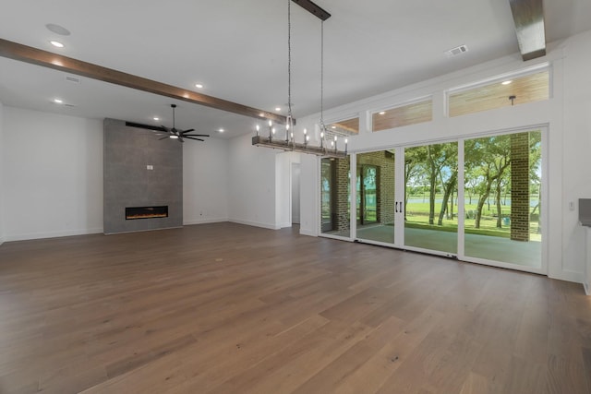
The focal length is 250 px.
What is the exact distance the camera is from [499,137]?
4531mm

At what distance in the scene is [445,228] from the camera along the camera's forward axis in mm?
5359

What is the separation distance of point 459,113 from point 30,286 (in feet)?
25.5

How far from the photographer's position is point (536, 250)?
170 inches

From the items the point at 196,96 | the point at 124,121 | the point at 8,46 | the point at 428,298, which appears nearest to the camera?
the point at 428,298

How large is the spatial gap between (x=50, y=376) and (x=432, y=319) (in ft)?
10.9

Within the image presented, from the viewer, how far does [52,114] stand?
7.25 m

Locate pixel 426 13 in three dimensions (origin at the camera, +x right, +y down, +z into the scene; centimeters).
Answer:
(170, -239, 328)

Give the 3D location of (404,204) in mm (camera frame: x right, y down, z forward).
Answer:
(2480, 167, 5711)

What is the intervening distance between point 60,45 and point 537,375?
690cm

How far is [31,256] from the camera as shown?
511 cm

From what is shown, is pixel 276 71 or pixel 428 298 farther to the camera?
pixel 276 71

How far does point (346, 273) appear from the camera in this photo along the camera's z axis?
4113 millimetres

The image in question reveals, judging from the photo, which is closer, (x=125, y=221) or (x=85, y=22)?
(x=85, y=22)

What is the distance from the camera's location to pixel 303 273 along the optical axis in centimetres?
412

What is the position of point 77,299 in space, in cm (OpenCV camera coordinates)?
(-272, 128, 314)

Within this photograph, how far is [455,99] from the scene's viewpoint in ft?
16.5

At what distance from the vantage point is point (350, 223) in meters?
6.73

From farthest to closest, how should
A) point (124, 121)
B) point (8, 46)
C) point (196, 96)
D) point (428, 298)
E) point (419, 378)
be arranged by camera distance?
point (124, 121)
point (196, 96)
point (8, 46)
point (428, 298)
point (419, 378)

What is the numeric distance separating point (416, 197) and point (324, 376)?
470 cm

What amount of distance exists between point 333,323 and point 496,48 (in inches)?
192

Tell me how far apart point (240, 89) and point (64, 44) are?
9.69ft
